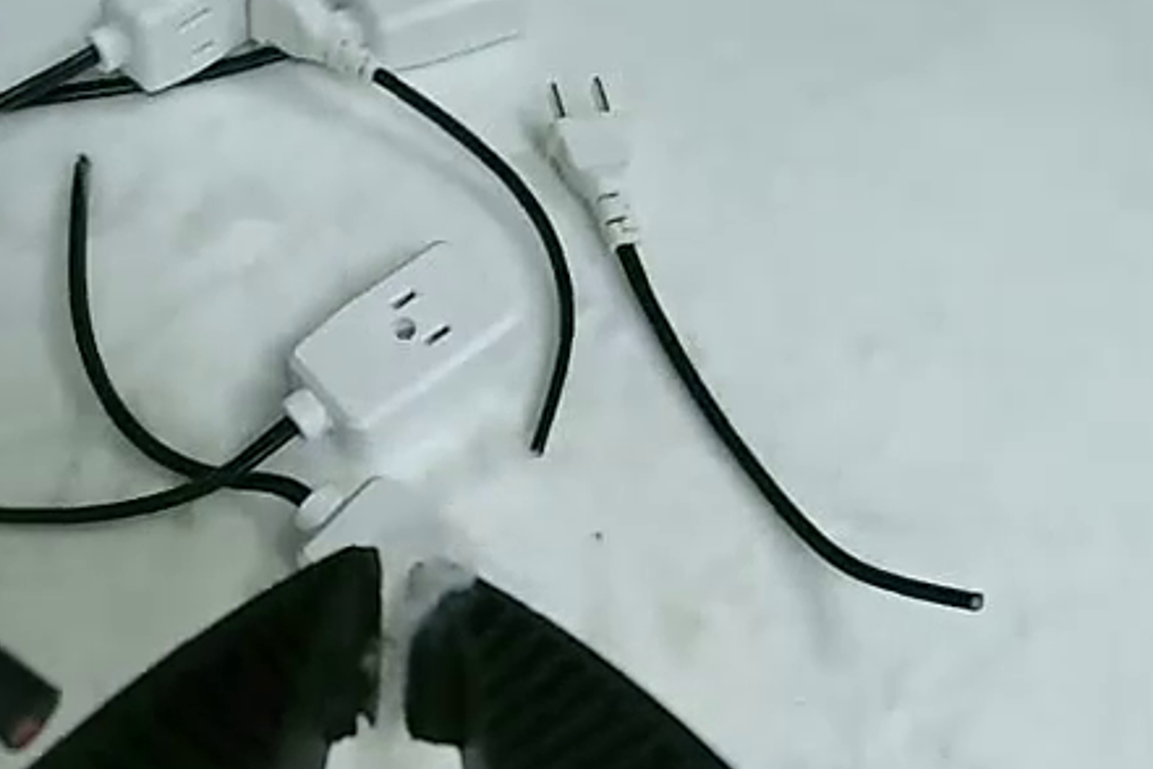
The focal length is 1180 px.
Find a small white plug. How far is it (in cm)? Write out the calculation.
Pixel: (586, 139)
Edge pixels: (558, 171), (628, 159)
Span in the image = √((628 − 558)² + (171 − 159)²) = 71 px
Actual span ≈ 1.8 cm
Depth = focal length × actual span ÷ span in the image = 1180 × 1.8 ÷ 71 = 29.9 cm
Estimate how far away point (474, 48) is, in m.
0.335
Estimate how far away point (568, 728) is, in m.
0.107
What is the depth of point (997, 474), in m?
0.284
